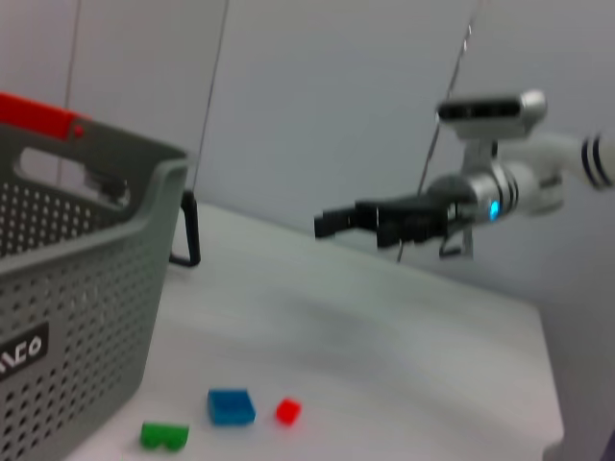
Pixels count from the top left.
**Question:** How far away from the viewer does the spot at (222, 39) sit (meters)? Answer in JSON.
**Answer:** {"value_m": 0.987}

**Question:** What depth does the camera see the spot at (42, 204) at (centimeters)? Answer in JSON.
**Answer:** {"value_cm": 48.9}

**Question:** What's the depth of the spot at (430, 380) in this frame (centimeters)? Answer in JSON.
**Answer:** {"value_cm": 58.8}

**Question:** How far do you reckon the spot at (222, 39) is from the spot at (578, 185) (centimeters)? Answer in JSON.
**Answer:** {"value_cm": 60.9}

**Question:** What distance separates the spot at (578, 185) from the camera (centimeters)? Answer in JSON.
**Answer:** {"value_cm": 86.5}

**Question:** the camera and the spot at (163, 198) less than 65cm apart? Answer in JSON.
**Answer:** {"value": true}

